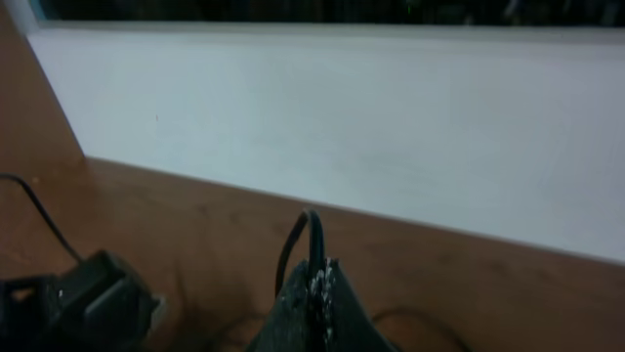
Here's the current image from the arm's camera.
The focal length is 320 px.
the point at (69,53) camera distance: 787 millimeters.
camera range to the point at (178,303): 534 millimeters.
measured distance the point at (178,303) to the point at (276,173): 342 millimeters.
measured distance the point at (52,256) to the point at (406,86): 765 millimeters.
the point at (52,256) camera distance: 635 millimeters.
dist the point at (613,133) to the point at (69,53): 1135 millimeters.
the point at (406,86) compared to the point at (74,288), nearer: The point at (74,288).
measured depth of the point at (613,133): 479 millimeters.
